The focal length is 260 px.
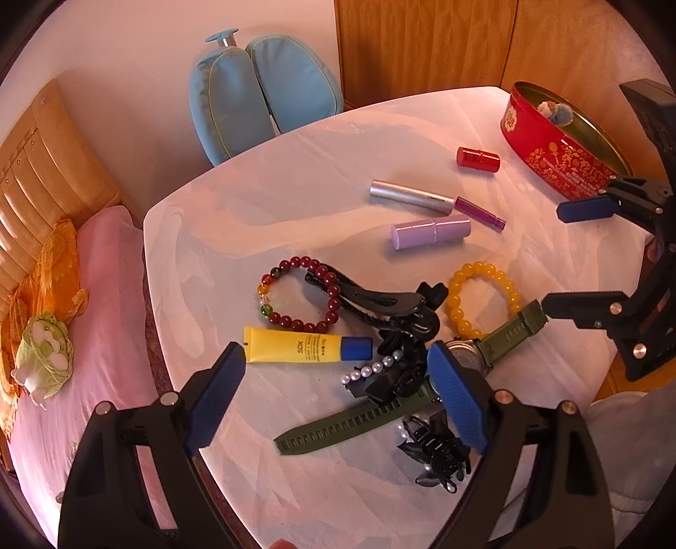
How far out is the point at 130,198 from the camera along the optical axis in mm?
801

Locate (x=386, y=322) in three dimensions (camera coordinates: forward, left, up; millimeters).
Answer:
(175, -35, -31)

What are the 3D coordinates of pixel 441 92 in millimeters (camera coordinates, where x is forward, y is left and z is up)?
(376, -204, 357)

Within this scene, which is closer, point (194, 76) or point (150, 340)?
point (194, 76)

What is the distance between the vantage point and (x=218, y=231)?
0.252 metres

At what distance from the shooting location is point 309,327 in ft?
0.634

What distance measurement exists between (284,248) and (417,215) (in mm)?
133

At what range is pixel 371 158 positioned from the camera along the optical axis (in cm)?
28.6

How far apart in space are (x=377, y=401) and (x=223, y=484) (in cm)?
14.6

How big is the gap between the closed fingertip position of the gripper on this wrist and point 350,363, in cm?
6.4

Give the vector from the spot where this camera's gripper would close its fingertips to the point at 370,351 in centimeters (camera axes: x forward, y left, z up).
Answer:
(4.2, -2.5, -1.6)

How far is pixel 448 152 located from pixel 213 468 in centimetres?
42.6

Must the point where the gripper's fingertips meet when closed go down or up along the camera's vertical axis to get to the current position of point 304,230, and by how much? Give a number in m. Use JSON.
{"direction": "up", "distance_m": 0.079}

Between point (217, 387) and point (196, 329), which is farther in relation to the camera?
point (196, 329)

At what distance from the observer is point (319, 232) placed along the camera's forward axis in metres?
0.241

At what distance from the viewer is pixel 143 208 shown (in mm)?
902

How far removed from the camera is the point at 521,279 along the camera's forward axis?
20.2 cm

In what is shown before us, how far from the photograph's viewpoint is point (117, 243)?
0.585 m

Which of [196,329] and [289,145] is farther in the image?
[289,145]

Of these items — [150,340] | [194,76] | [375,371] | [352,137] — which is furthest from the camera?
[150,340]

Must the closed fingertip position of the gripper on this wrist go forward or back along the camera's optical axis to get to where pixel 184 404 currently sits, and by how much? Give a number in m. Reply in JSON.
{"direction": "back", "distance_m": 0.064}

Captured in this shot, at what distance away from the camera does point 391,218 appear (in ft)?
0.797

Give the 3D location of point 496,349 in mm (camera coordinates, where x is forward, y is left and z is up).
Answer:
(165, -123, -55)

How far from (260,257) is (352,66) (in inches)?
42.37

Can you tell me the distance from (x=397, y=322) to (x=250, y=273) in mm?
139

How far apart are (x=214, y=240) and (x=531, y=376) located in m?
0.330

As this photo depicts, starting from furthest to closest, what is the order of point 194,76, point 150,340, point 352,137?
point 150,340, point 194,76, point 352,137
